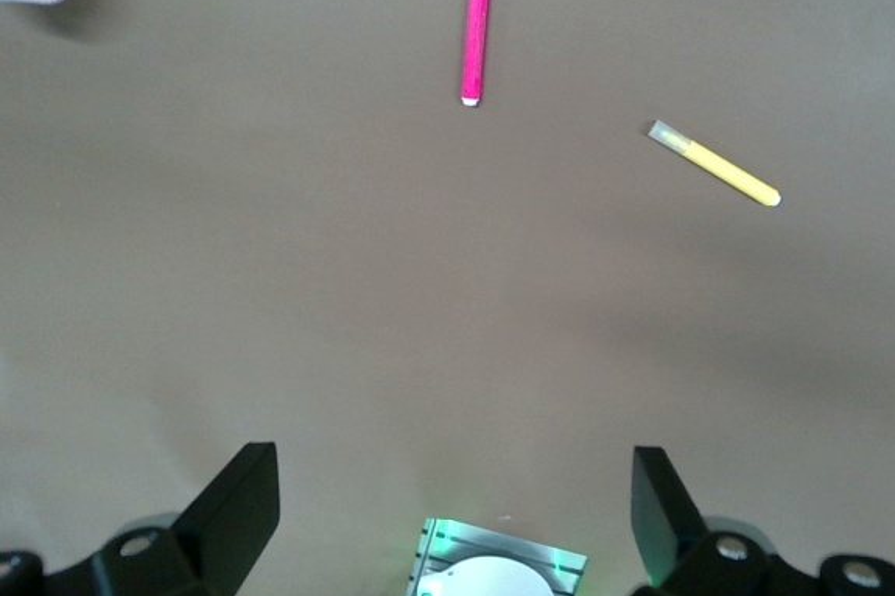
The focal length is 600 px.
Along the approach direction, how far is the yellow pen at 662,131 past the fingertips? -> It's 37.8 cm.
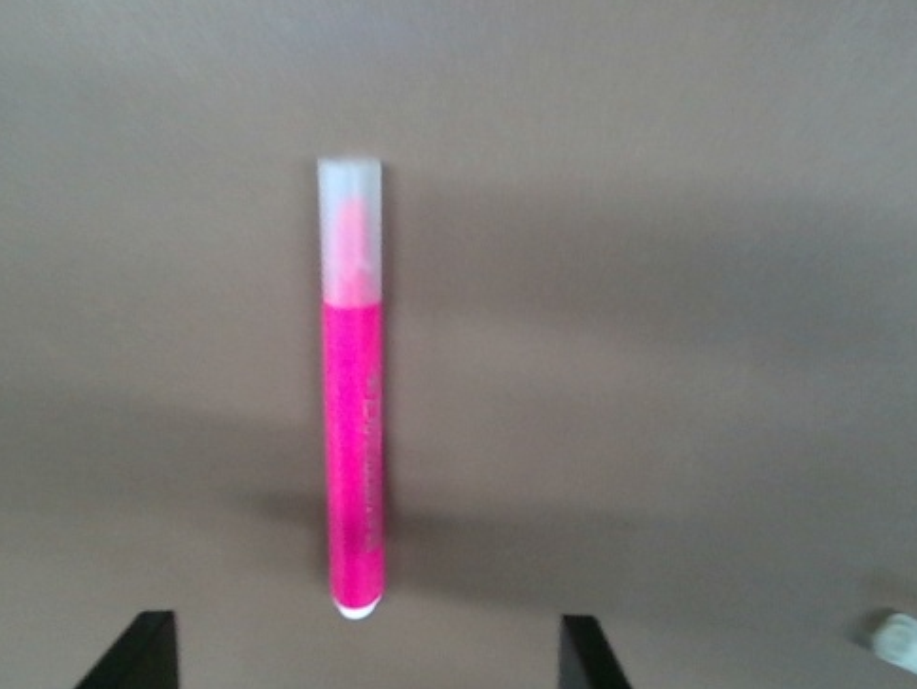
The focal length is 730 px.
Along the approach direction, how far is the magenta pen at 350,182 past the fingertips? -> It's 2.3 cm.
